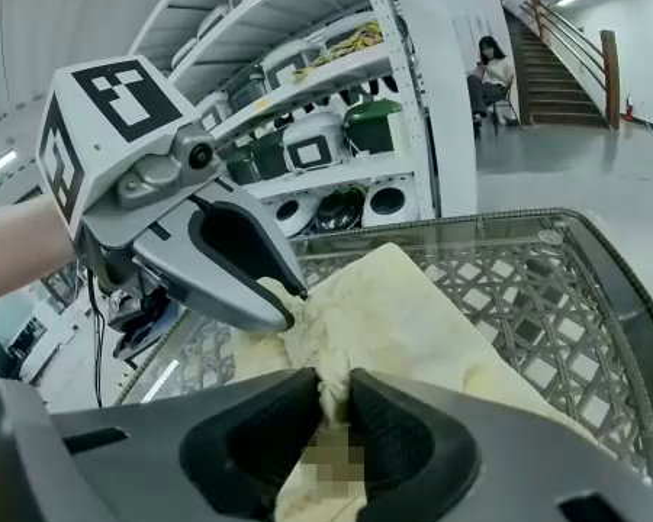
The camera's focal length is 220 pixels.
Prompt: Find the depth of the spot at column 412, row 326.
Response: About 0.176 m

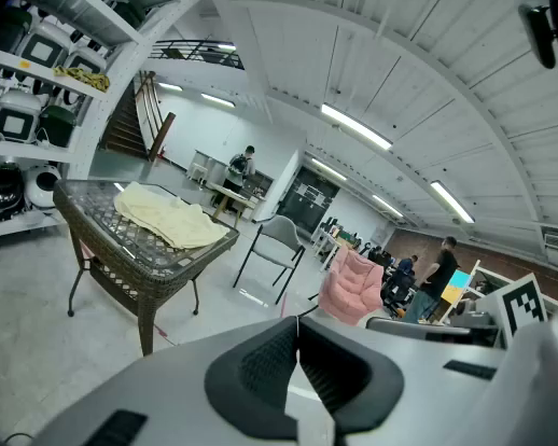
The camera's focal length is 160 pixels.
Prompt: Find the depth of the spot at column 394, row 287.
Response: About 3.224 m

